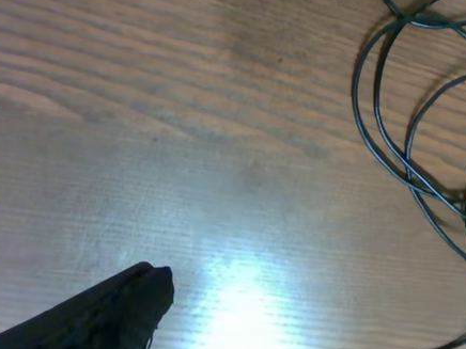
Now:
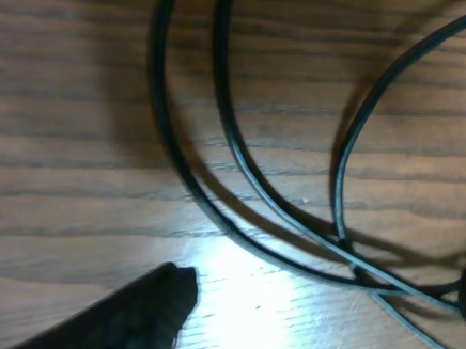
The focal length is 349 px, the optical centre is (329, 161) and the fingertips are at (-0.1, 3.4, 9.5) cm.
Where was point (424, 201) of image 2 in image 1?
[447, 154]
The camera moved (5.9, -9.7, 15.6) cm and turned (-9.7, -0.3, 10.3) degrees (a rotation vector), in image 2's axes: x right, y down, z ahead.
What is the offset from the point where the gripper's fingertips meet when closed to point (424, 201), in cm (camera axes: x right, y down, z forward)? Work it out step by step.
Match in image 1: (447, 154)
Lens distortion: small
With the camera's turn undone = (447, 154) rotated by (9.7, 0.3, -10.3) degrees = (443, 72)
Disparity in y = 72 - 201 = -129 px
Pixels from centre = 72 - 161 = -89 px
Depth = (focal length * move down - pixels from centre * move ahead) / disparity = (349 * (-9.7) - (-89) * 15.6) / (-129) = (-3385.3 - (-1388.4)) / (-129) = -1996.9 / (-129) = 15.5 cm
Right of the camera = (x - centre x) * depth / focal length = (424 - 329) * 15.5 / 349 = 4.2 cm
Down from the camera = (y - centre y) * depth / focal length = (201 - 161) * 15.5 / 349 = 1.8 cm
Offset = (right, down, depth) - fingertips = (4.2, 1.8, 15.5) - (-0.1, 3.4, 9.5) = (4.3, -1.6, 6.0) cm
Between the fingers? no
